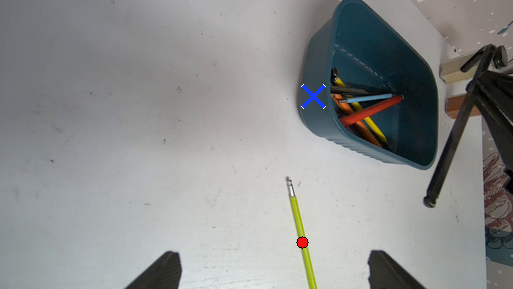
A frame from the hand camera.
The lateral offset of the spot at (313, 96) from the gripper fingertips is 0.04m to the right.
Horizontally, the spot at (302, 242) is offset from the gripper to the right.
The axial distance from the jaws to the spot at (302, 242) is 0.11m.
